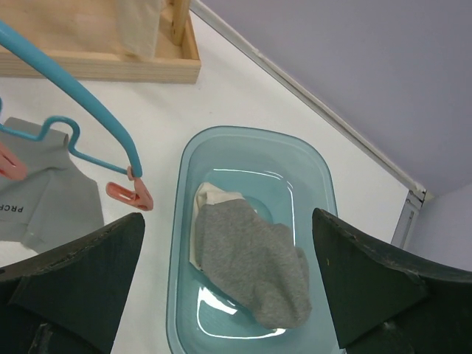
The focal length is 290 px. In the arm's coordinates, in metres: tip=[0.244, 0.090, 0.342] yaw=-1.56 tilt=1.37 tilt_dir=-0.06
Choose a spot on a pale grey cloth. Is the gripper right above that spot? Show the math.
Pale grey cloth: at (248, 256)
Spot straight below the gripper: (167, 286)
Offset right in the image ≈ 0.111 m
Offset up in the image ≈ 0.046 m
Image right, in the arm's axes = (cos(yaw), sin(yaw)) = (cos(-1.56), sin(-1.56)) = (0.011, -1.000)
Image up, in the arm's axes = (-sin(yaw), cos(yaw)) = (1.000, 0.011)
Move = offset right · image right + offset up · image up = 0.111 · (0.011, -1.000) + 0.046 · (1.000, 0.011) = (0.047, -0.110) m
Target = tip + move = (0.244, 0.090) + (0.047, -0.110) = (0.291, -0.020) m
Length of the move = √(0.047² + (-0.110)²) = 0.120 m
Lined up (within 0.02 m)? 0.120 ≥ 0.02, so no
